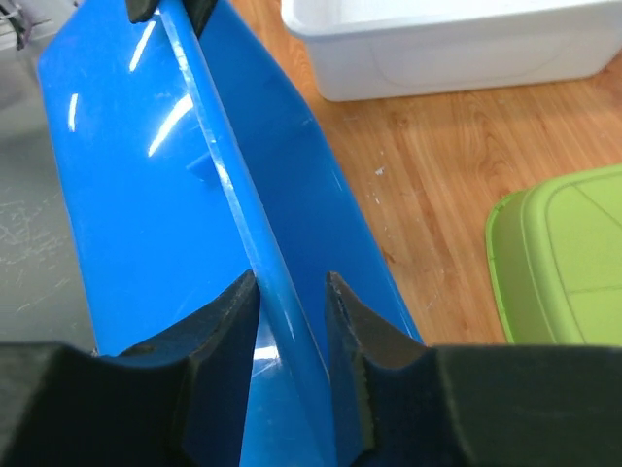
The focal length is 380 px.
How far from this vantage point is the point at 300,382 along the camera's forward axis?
0.126m

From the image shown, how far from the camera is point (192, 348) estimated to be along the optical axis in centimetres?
7.5

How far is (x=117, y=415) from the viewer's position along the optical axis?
4.3cm

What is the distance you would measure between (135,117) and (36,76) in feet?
2.075

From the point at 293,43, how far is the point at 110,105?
0.462m

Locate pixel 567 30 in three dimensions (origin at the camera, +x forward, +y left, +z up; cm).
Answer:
(40.1, -27.8, 21.5)

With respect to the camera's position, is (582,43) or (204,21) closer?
(204,21)

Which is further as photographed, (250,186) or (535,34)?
(535,34)

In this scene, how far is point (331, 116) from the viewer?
0.532 metres

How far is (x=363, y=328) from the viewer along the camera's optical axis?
0.090 m

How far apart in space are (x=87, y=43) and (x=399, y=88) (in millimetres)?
391

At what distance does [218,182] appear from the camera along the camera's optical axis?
15.8 centimetres

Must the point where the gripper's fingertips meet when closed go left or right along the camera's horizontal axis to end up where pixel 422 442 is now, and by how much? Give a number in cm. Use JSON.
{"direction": "right", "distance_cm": 1.7}

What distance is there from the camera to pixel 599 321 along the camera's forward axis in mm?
319

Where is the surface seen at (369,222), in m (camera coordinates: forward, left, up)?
(0.466, -0.076, 0.011)

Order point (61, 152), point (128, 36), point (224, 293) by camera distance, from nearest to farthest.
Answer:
1. point (224, 293)
2. point (128, 36)
3. point (61, 152)

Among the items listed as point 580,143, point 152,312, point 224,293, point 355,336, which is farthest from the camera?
point 580,143

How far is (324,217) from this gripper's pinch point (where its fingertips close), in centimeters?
19.4

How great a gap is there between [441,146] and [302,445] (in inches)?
17.38

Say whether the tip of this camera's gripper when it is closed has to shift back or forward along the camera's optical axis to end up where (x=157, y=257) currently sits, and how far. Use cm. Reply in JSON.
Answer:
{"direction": "forward", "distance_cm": 2.8}

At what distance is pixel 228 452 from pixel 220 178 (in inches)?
3.71

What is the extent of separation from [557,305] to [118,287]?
34.9 centimetres

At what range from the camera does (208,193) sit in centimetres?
16.2

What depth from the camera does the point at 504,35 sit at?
0.406m

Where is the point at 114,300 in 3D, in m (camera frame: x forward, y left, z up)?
(0.192, 0.099, -0.035)

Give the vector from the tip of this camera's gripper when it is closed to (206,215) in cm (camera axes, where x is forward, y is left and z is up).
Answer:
(1.3, 3.7, 2.6)

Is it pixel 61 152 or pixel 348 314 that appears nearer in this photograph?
pixel 348 314
